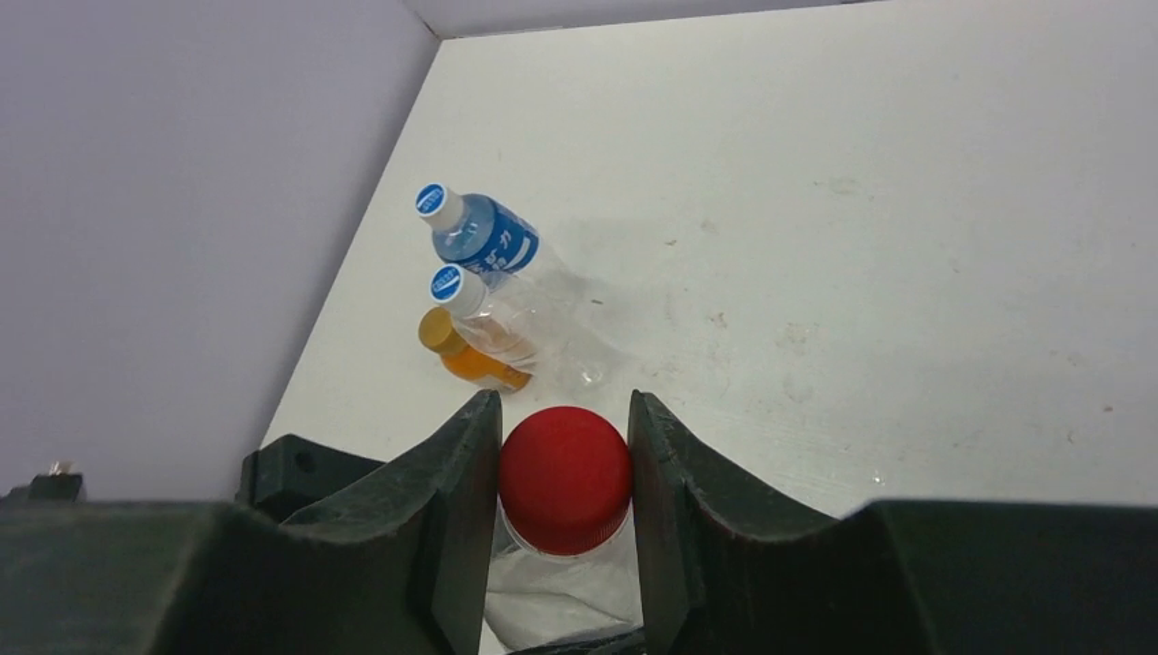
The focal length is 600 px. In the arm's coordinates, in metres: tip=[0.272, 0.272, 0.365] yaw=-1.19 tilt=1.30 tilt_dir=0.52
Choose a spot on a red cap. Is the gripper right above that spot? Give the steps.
Red cap: at (564, 460)
Spot straight below the gripper: (785, 515)
Gap right in the image ≈ 0.005 m (as if seen from straight overhead; perspective puts the point's pixel left of the landing spot)
Gap up in the image ≈ -0.017 m (as if seen from straight overhead; perspective puts the point's pixel above the landing spot)
Image right, in the arm's axes = (cos(yaw), sin(yaw)) = (cos(-1.19), sin(-1.19)) = (0.372, -0.928)
Image up, in the arm's axes = (-sin(yaw), cos(yaw)) = (0.928, 0.372)
Move = gap right × image right + gap up × image up = 0.005 × (0.372, -0.928) + (-0.017) × (0.928, 0.372) = (-0.014, -0.011) m
Goal = tip + move = (0.272, 0.272) + (-0.014, -0.011) = (0.258, 0.261) m
Distance to move = √((-0.014)² + (-0.011)²) = 0.018 m
Lined up (within 0.02 m)? 0.018 < 0.02, so yes
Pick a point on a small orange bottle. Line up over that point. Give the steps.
Small orange bottle: at (475, 369)
Spot straight below the gripper: (785, 515)
Gap right in the image ≈ -0.244 m
Gap up in the image ≈ 0.133 m
Image right, in the arm's axes = (cos(yaw), sin(yaw)) = (cos(-1.19), sin(-1.19)) = (0.372, -0.928)
Image up, in the arm's axes = (-sin(yaw), cos(yaw)) = (0.928, 0.372)
Move = gap right × image right + gap up × image up = -0.244 × (0.372, -0.928) + 0.133 × (0.928, 0.372) = (0.033, 0.276) m
Goal = tip + move = (0.272, 0.272) + (0.033, 0.276) = (0.305, 0.548) m
Distance to move = √(0.033² + 0.276²) = 0.278 m
Lined up before the move (within 0.02 m)? 0.278 ≥ 0.02, so no
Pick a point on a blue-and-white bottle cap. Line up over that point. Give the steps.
Blue-and-white bottle cap: at (440, 208)
Spot straight below the gripper: (785, 515)
Gap right in the image ≈ -0.184 m
Gap up in the image ≈ 0.206 m
Image right, in the arm's axes = (cos(yaw), sin(yaw)) = (cos(-1.19), sin(-1.19)) = (0.372, -0.928)
Image up, in the arm's axes = (-sin(yaw), cos(yaw)) = (0.928, 0.372)
Move = gap right × image right + gap up × image up = -0.184 × (0.372, -0.928) + 0.206 × (0.928, 0.372) = (0.123, 0.247) m
Goal = tip + move = (0.272, 0.272) + (0.123, 0.247) = (0.395, 0.519) m
Distance to move = √(0.123² + 0.247²) = 0.276 m
Lined up before the move (within 0.02 m)? 0.276 ≥ 0.02, so no
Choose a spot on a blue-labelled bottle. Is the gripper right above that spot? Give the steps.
Blue-labelled bottle: at (488, 242)
Spot straight below the gripper: (785, 515)
Gap right in the image ≈ -0.175 m
Gap up in the image ≈ 0.200 m
Image right, in the arm's axes = (cos(yaw), sin(yaw)) = (cos(-1.19), sin(-1.19)) = (0.372, -0.928)
Image up, in the arm's axes = (-sin(yaw), cos(yaw)) = (0.928, 0.372)
Move = gap right × image right + gap up × image up = -0.175 × (0.372, -0.928) + 0.200 × (0.928, 0.372) = (0.121, 0.237) m
Goal = tip + move = (0.272, 0.272) + (0.121, 0.237) = (0.393, 0.509) m
Distance to move = √(0.121² + 0.237²) = 0.266 m
Lined up (within 0.02 m)? 0.266 ≥ 0.02, so no
